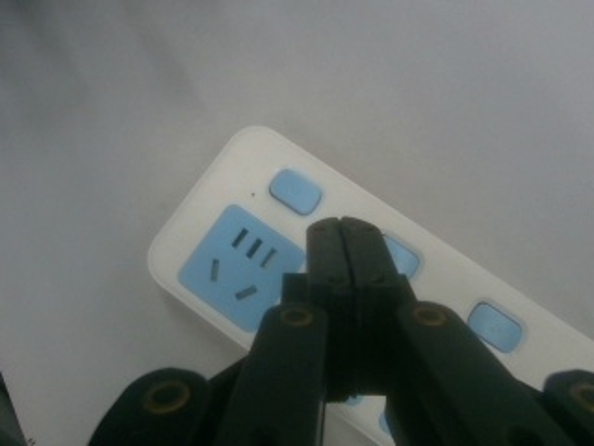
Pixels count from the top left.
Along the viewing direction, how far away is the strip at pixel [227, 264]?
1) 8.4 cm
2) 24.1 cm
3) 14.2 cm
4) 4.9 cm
3

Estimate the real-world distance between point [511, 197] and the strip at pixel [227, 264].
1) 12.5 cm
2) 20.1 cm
1

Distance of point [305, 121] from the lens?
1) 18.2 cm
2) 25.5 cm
1

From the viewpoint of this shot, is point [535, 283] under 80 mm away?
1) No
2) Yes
1

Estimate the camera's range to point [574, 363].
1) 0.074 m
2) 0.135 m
2

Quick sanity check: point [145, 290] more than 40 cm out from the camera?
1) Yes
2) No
2

